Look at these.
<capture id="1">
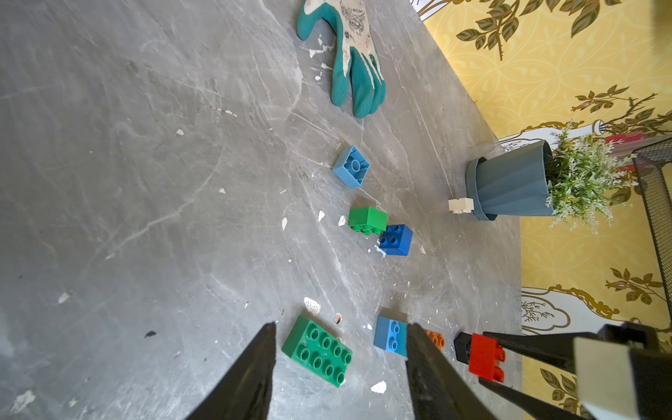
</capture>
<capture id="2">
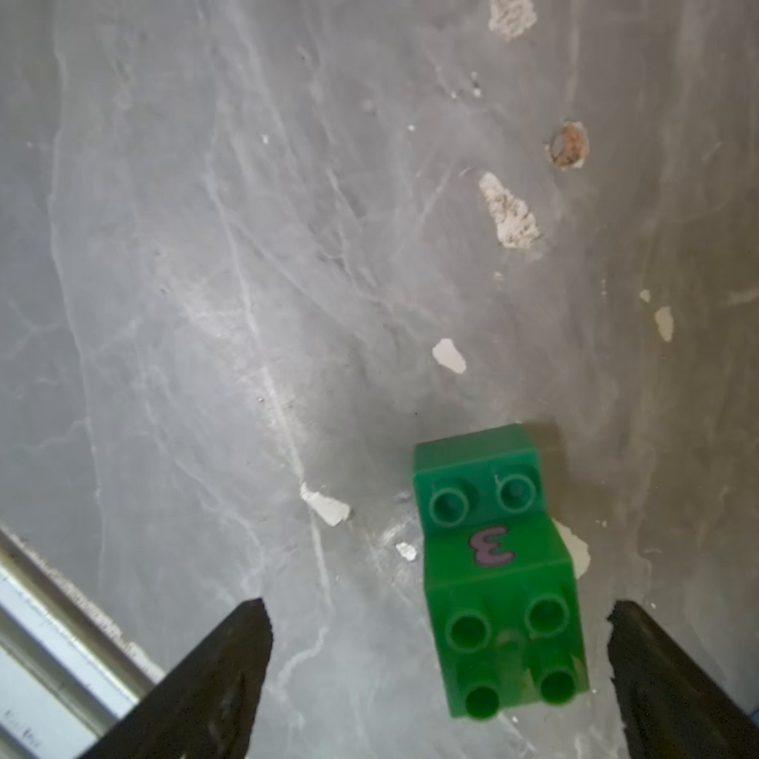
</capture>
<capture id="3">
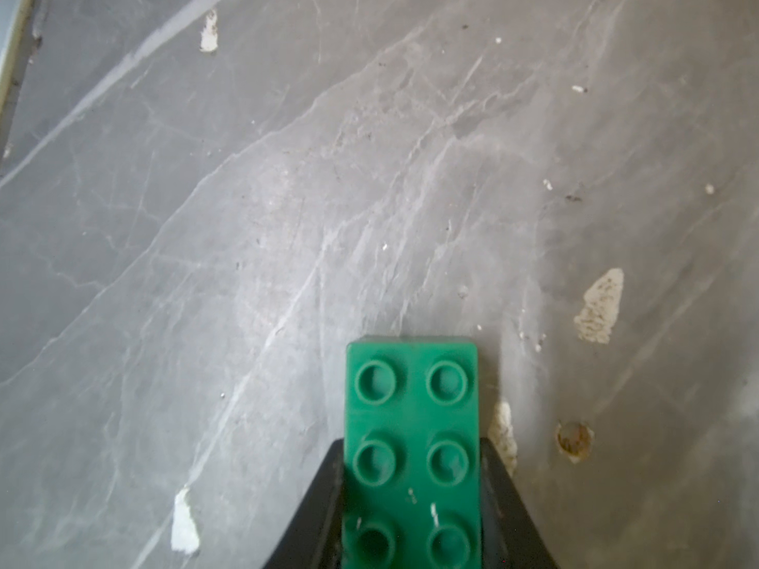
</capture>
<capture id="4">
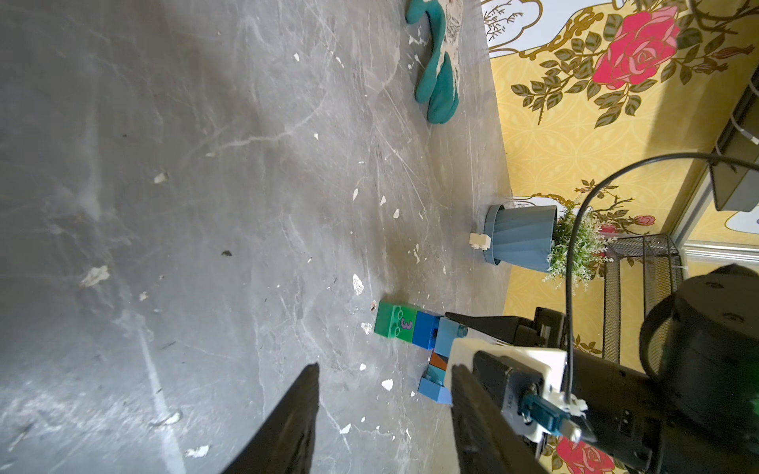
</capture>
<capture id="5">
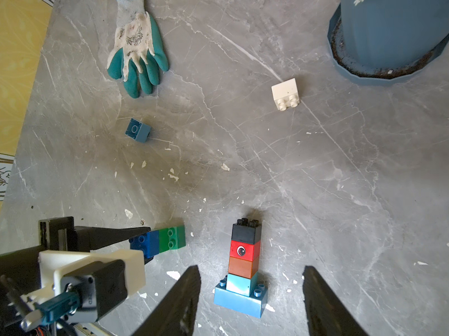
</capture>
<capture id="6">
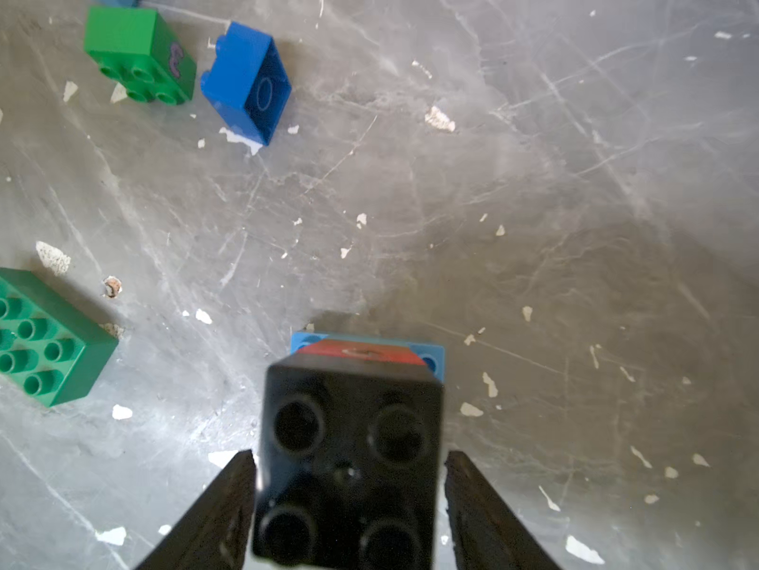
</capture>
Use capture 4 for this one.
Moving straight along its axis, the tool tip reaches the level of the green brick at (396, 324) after 144 mm.
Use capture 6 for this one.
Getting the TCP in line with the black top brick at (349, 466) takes 1 mm right and 20 mm up.
